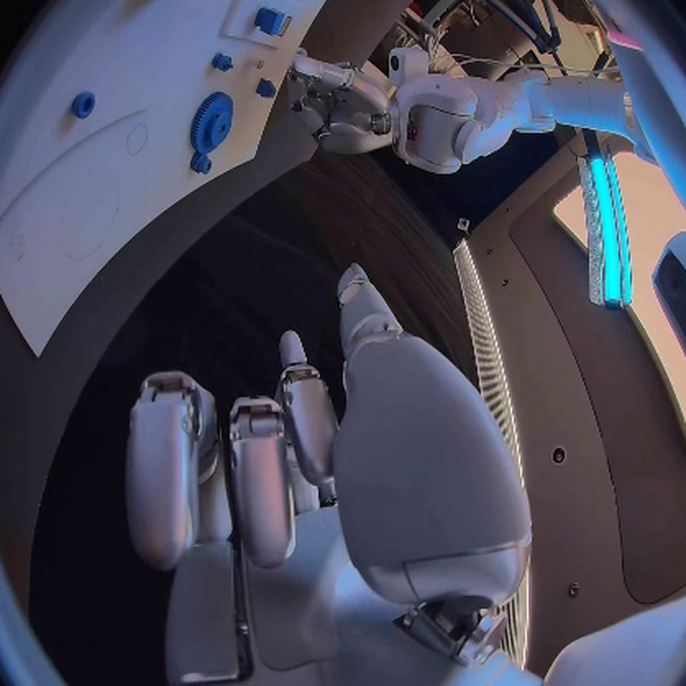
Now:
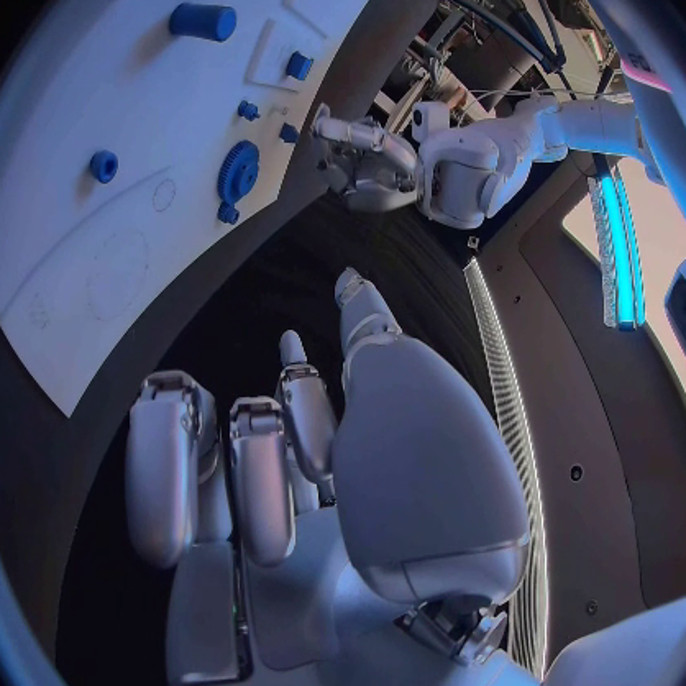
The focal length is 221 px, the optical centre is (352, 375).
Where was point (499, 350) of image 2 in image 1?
[486, 333]
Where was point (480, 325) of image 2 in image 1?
[467, 306]
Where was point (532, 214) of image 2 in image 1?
[524, 200]
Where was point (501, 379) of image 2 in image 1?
[486, 360]
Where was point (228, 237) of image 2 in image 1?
[202, 190]
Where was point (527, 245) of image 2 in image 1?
[518, 230]
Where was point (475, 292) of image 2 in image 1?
[463, 274]
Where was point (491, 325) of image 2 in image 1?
[478, 306]
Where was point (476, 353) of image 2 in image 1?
[463, 335]
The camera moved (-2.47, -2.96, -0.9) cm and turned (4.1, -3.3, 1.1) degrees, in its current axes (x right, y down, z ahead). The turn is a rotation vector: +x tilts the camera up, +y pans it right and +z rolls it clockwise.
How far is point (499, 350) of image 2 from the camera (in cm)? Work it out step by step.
Same point in image 1: (486, 333)
Lens distortion: too large to triangulate
Estimated depth ≈ 170.1 cm
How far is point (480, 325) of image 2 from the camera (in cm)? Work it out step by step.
Same point in image 1: (467, 306)
Lens distortion: too large to triangulate
Estimated depth ≈ 203.0 cm
